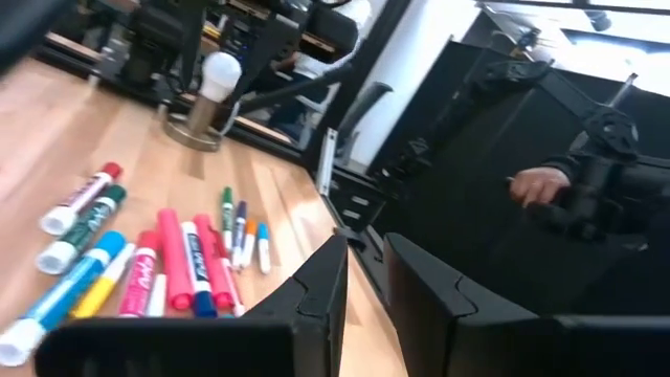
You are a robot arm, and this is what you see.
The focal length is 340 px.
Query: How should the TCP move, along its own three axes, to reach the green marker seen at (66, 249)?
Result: 0.207 m to the left, 0.067 m down, 0.117 m forward
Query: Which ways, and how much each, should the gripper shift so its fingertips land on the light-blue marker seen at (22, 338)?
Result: 0.182 m to the left, 0.083 m down, 0.048 m forward
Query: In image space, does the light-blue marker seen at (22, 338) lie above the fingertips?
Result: nope
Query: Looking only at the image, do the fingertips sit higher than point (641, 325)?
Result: yep
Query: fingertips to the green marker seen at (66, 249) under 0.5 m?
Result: yep
